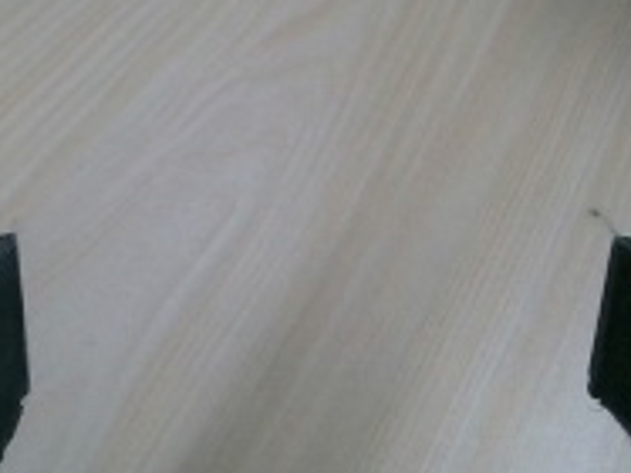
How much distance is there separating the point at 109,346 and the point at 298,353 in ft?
0.174

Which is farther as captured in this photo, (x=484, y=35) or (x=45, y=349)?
(x=484, y=35)

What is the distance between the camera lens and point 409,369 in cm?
21.1

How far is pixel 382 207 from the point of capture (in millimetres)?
236

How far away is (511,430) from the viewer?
207mm

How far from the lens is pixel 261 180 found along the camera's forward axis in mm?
234

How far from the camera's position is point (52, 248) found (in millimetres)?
211

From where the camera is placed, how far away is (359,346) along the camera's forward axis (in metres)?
0.212

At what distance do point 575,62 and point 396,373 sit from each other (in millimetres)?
145

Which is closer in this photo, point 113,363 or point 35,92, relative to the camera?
point 113,363

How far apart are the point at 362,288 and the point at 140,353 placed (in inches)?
2.68

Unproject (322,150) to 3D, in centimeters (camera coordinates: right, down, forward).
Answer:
(0.2, -2.9, 24.4)

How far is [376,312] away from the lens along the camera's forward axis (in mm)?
218

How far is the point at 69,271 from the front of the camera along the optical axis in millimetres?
209

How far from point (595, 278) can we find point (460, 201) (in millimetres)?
47

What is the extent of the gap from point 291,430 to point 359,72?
13.0 centimetres

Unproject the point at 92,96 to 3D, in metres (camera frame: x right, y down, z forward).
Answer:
(-0.075, -0.047, 0.241)

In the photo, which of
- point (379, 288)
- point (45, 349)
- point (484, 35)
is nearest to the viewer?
point (45, 349)

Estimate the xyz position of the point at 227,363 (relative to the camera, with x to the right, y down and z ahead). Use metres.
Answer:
(-0.025, 0.035, 0.203)

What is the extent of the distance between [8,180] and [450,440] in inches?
5.97

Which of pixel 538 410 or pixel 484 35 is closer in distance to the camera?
pixel 538 410

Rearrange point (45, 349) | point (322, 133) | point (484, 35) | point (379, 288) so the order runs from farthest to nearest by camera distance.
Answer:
1. point (484, 35)
2. point (322, 133)
3. point (379, 288)
4. point (45, 349)

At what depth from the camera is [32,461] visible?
182 millimetres
